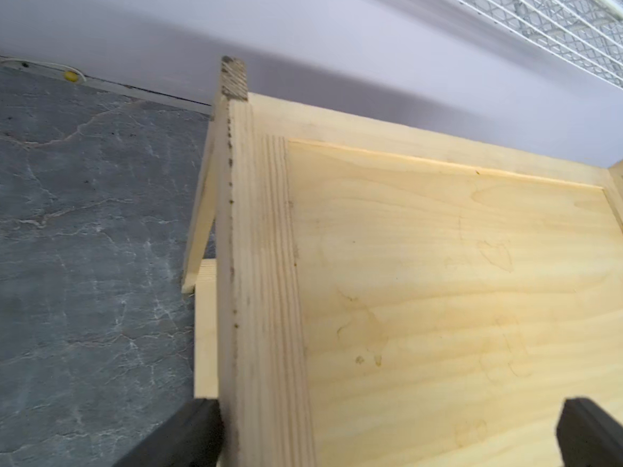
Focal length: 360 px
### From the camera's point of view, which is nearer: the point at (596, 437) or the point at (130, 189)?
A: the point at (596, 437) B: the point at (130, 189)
A: the point at (596, 437)

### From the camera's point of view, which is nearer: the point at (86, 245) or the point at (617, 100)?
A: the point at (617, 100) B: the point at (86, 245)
B: the point at (86, 245)

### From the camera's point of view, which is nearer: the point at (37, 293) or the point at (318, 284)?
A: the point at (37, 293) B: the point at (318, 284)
B: the point at (318, 284)

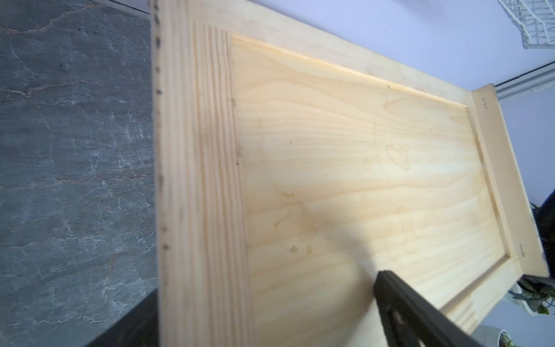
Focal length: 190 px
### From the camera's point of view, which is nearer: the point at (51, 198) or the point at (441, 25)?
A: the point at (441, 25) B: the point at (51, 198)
B: the point at (51, 198)

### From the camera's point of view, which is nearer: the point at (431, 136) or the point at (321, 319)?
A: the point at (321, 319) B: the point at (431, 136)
A: the point at (321, 319)

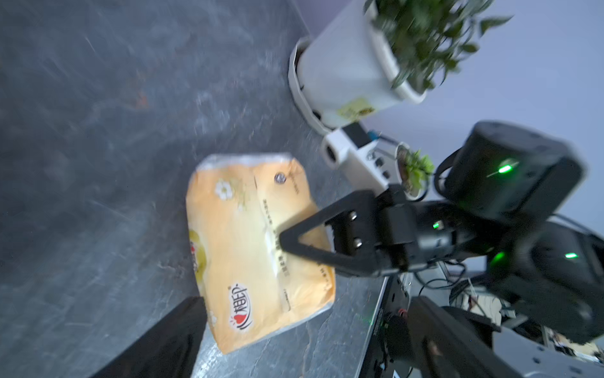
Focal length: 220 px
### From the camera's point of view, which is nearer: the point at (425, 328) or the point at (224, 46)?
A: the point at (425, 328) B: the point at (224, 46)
A: the point at (425, 328)

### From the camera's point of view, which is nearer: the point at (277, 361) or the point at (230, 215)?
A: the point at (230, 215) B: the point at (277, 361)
A: the point at (230, 215)

